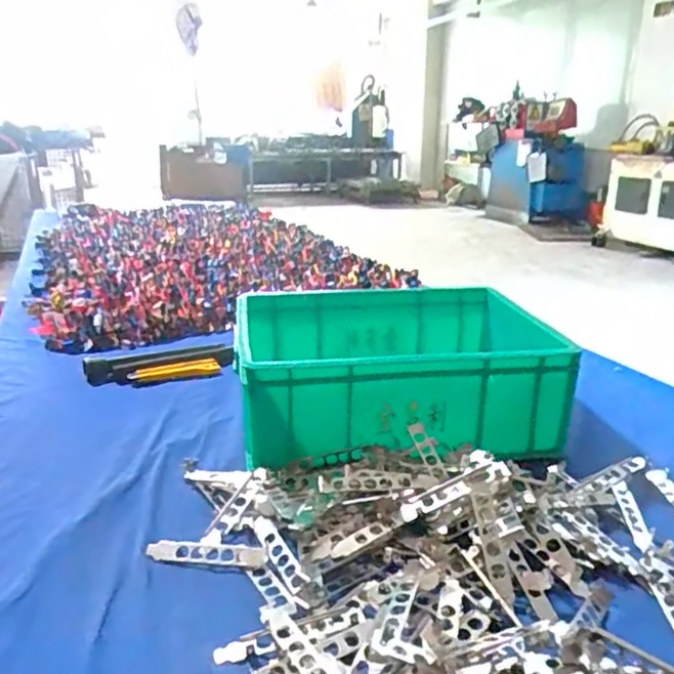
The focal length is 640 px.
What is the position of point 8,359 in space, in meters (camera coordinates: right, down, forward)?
(-0.579, 0.039, 1.121)

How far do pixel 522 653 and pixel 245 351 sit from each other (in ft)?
1.512

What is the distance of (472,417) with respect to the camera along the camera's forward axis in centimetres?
76.6

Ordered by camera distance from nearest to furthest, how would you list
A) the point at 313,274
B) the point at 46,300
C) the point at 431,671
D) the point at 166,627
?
1. the point at 431,671
2. the point at 166,627
3. the point at 46,300
4. the point at 313,274

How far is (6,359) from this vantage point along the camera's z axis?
1.122m

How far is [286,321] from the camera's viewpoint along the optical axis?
0.999 meters

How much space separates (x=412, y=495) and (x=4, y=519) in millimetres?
427

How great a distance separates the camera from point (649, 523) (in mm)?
665

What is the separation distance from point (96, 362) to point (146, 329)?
7.62 inches

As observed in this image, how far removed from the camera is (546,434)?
79.2cm

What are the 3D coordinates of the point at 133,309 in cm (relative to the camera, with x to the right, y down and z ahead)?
(-41.4, -5.5, 129.5)

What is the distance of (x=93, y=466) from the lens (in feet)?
2.555

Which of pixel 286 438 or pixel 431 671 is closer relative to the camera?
pixel 431 671

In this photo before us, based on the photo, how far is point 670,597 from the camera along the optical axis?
1.818 ft

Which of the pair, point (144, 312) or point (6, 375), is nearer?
point (6, 375)

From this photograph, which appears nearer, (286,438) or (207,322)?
(286,438)

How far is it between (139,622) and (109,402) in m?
0.486

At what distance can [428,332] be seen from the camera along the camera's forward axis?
1030 mm

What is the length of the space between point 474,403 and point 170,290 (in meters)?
0.927

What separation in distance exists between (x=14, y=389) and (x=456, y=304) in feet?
2.351

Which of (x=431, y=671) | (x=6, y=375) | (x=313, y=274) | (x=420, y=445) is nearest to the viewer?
(x=431, y=671)

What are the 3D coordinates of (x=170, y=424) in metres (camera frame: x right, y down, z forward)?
(-0.233, 0.123, 0.890)

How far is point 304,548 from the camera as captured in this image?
61.0 cm
